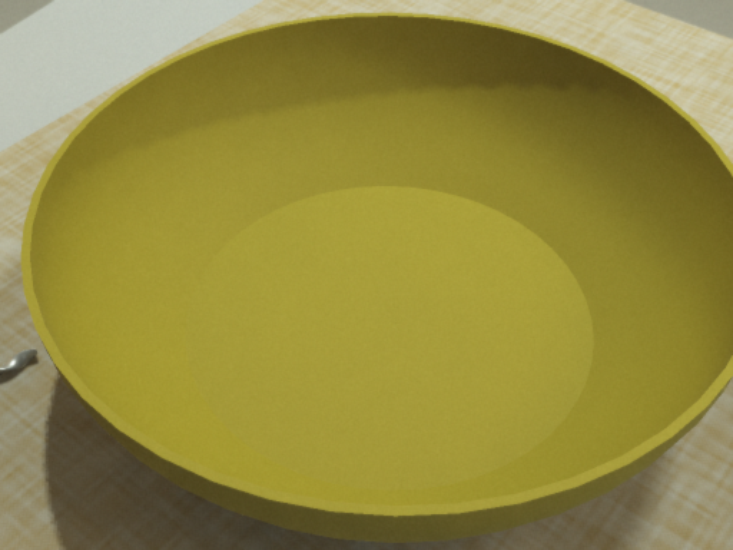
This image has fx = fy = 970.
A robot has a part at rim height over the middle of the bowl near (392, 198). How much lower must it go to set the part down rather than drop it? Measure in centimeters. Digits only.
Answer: 5.7
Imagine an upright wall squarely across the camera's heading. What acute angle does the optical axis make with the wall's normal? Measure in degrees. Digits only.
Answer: 45
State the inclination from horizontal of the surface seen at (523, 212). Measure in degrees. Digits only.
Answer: 35
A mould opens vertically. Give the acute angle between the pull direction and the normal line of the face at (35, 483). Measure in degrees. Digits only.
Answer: 0
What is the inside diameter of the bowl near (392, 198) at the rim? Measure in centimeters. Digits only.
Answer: 23.3
